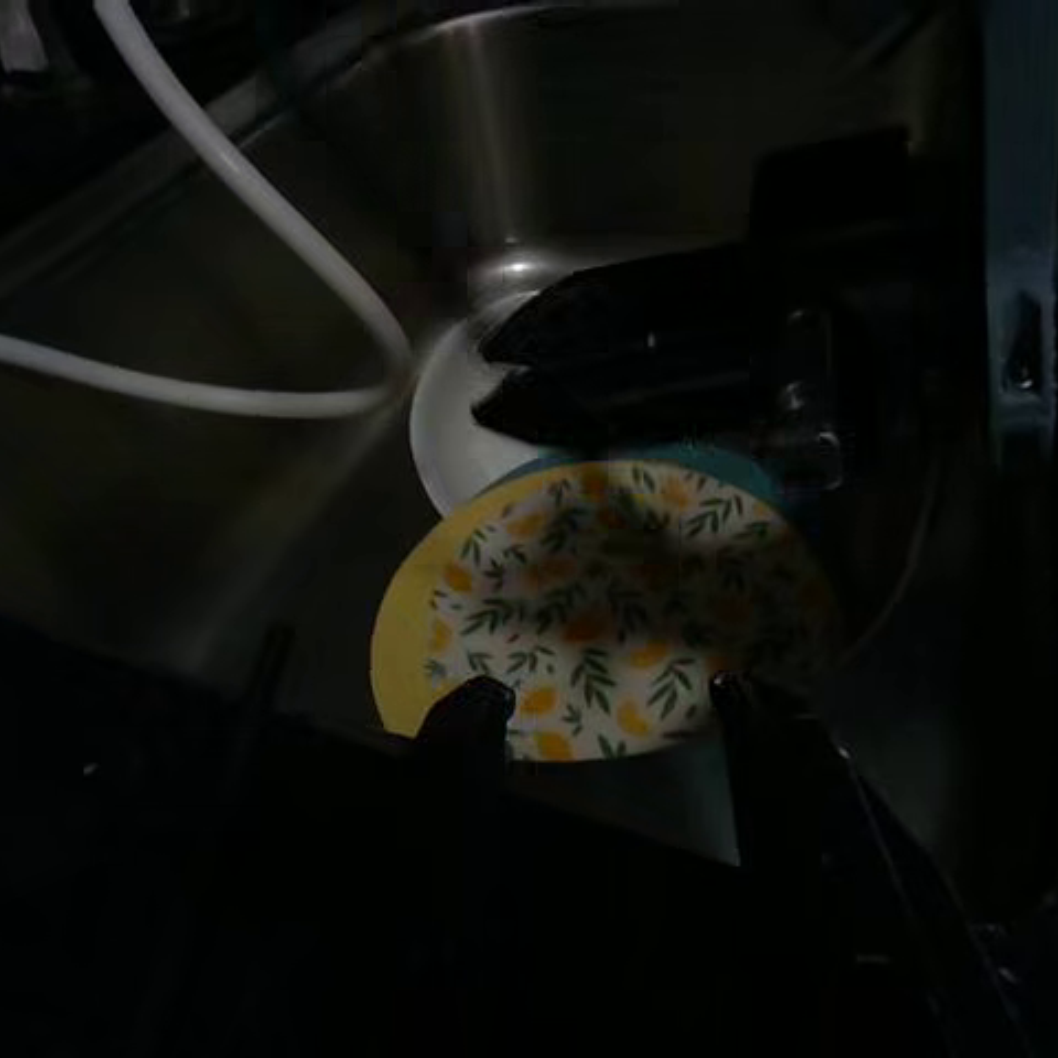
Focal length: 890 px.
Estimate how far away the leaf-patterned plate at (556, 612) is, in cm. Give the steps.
Actual size ≈ 21.5 cm
Edges: (375, 626), (832, 592)
Size in the image = sqrt((832 - 375)^2 + (626 - 592)^2) = 458 px
Depth = focal length * actual size / size in the image = 890 * 21.5 / 458 = 41.8 cm
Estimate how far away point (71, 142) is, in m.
0.417
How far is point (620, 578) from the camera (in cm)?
43.8
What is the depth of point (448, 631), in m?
0.429
